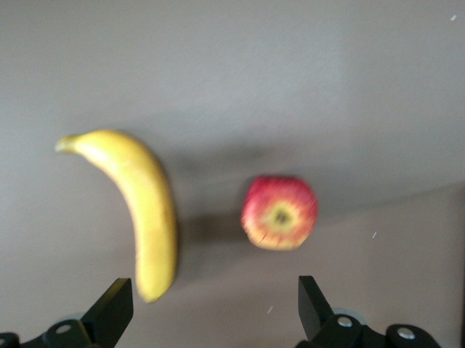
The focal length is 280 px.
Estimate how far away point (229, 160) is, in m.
0.292
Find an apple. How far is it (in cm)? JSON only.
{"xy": [280, 209], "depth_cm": 24.9}
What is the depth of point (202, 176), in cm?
29.6
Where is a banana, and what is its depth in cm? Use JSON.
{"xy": [113, 151], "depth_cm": 27.2}
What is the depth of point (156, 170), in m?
0.283
